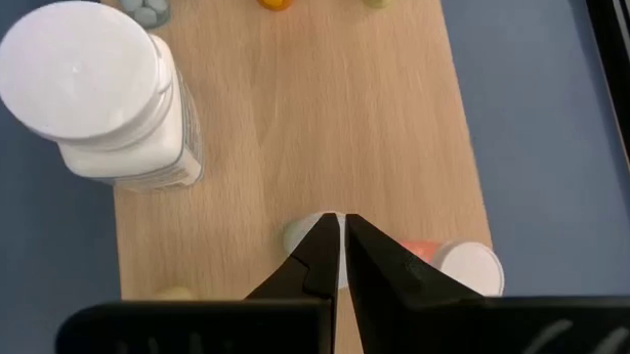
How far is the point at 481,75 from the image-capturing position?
0.841 feet

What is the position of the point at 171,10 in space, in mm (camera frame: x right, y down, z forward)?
(-77, -89, 178)

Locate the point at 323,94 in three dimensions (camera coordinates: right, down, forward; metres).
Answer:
(0.005, -0.046, 0.187)

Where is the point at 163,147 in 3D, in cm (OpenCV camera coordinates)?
(-4.9, -0.9, 10.8)

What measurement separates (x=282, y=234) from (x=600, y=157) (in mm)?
269

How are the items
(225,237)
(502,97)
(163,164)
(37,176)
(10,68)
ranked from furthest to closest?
(502,97), (37,176), (225,237), (163,164), (10,68)

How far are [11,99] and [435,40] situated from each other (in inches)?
8.03

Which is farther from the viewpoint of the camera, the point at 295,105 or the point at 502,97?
the point at 502,97

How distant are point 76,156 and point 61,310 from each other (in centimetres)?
13.7

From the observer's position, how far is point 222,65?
179mm

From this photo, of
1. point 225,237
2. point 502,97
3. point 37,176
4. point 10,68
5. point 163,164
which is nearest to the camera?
point 10,68

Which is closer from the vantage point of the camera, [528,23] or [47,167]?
[47,167]

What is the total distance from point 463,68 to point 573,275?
17.6 cm

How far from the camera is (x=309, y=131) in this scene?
18.2 cm

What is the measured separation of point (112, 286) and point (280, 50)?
0.547 ft

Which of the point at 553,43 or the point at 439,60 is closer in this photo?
the point at 439,60

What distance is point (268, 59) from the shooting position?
18.4cm

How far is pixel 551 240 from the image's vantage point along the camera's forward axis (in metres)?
0.247

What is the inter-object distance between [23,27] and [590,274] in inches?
13.60

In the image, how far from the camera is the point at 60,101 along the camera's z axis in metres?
0.085

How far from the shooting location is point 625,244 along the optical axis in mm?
259

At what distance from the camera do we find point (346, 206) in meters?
0.180

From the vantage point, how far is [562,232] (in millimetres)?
250
